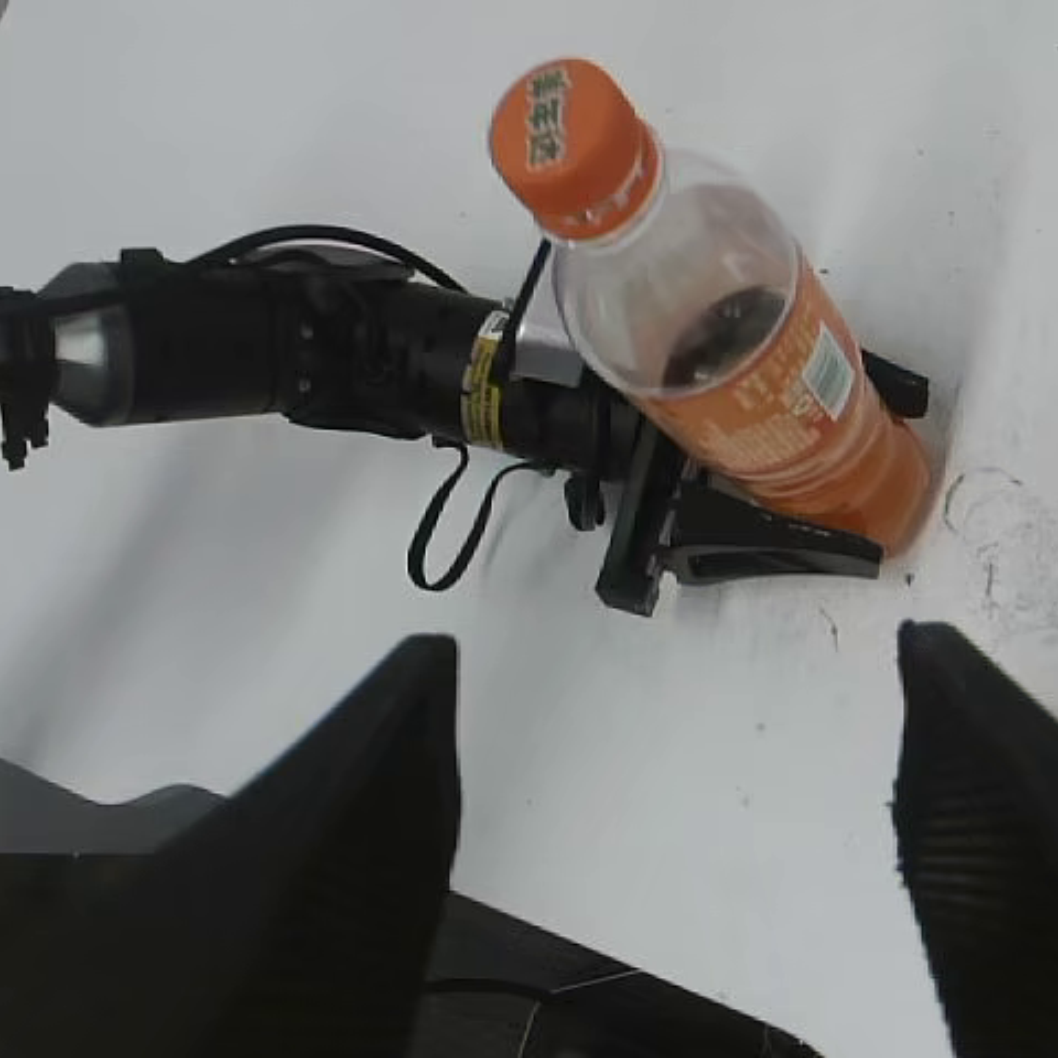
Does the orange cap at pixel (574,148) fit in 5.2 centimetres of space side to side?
yes
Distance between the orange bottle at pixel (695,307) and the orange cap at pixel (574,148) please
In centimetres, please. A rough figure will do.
Somewhere around 5 centimetres.
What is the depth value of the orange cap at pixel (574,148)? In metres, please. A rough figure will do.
0.21 metres from the camera.
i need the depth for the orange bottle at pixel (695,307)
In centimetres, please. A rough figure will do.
Depth: 24 centimetres.
